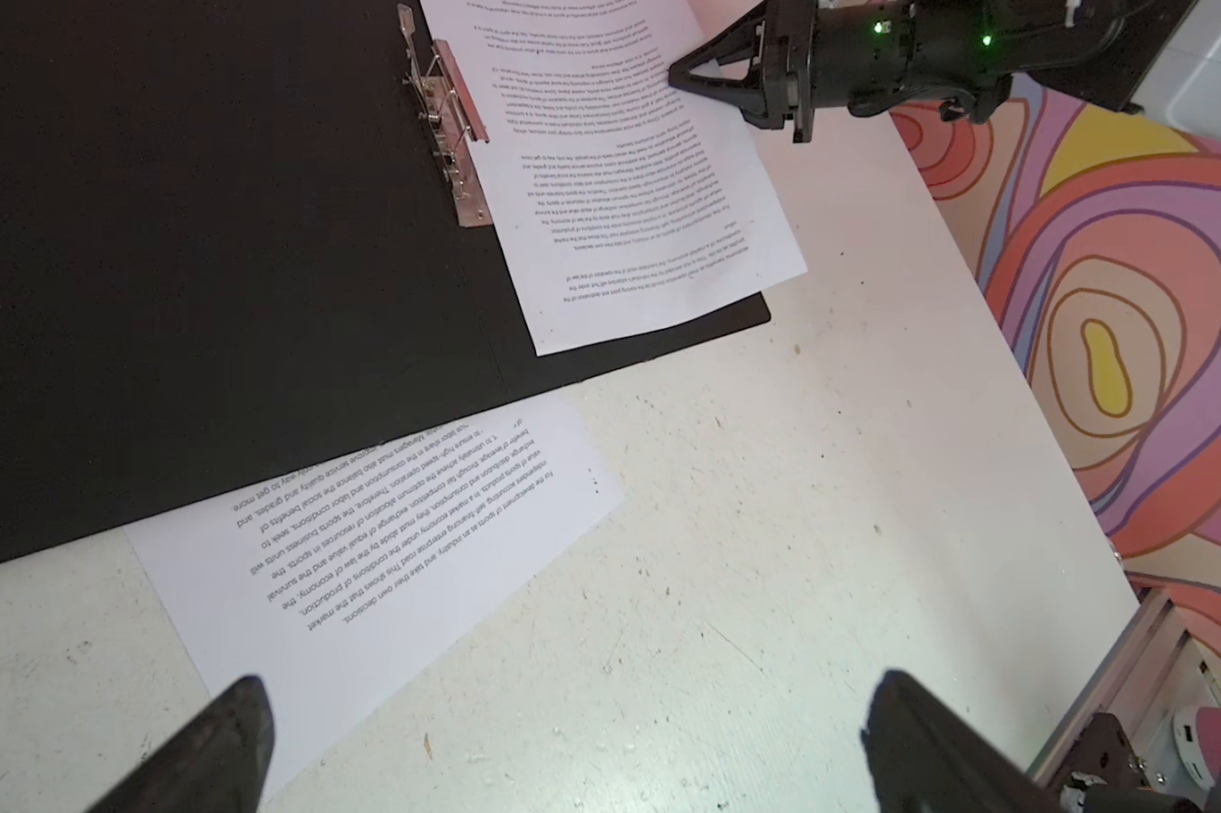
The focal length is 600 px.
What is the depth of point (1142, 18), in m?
0.291
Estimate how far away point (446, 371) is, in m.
0.320
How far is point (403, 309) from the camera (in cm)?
32.0
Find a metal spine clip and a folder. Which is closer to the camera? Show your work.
Metal spine clip: at (449, 113), depth ≈ 37.6 cm
Folder: at (145, 281), depth ≈ 26.7 cm
Compare the depths: 26.7 < 37.6
Closer: folder
